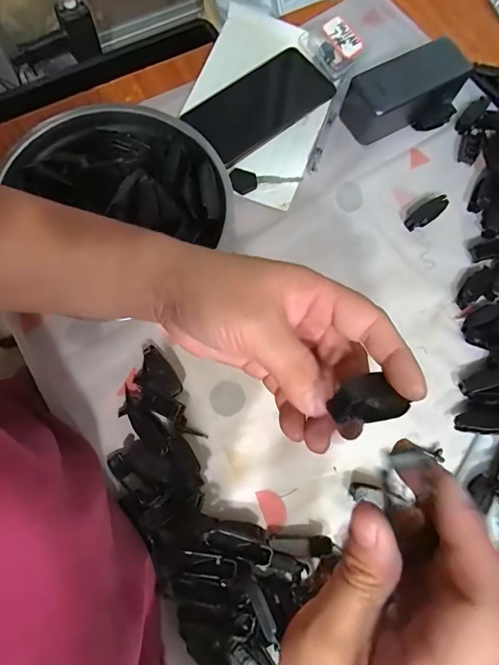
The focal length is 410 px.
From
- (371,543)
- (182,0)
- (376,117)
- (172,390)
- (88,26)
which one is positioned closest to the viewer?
(371,543)

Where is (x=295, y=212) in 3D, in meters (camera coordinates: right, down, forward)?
(0.047, -0.123, 0.417)

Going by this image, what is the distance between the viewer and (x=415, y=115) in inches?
17.69

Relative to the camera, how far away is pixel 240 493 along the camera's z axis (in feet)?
1.164

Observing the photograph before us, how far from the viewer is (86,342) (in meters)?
0.373

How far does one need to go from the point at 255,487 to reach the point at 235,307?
0.229 m

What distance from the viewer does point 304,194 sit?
0.425m

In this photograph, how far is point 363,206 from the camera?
0.433m

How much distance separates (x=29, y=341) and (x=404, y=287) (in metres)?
0.362

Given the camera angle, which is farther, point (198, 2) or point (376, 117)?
point (198, 2)

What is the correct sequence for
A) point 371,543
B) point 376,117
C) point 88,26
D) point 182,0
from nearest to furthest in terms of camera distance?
point 371,543 → point 376,117 → point 88,26 → point 182,0

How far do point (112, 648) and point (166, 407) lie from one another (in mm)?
179

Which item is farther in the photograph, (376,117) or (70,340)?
(376,117)

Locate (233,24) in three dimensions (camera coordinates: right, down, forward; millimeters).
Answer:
(-18, -342, 454)

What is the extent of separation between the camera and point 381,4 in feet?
1.543

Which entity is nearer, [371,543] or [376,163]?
[371,543]

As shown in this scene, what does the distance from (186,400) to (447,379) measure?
0.814 ft

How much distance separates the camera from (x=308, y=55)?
456 mm

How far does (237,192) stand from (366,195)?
0.454 feet

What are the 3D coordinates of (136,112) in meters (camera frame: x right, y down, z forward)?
(-0.105, -0.205, 0.380)

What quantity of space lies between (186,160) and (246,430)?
0.247 metres

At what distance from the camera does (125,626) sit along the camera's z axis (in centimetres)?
23.8

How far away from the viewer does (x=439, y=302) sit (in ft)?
1.348
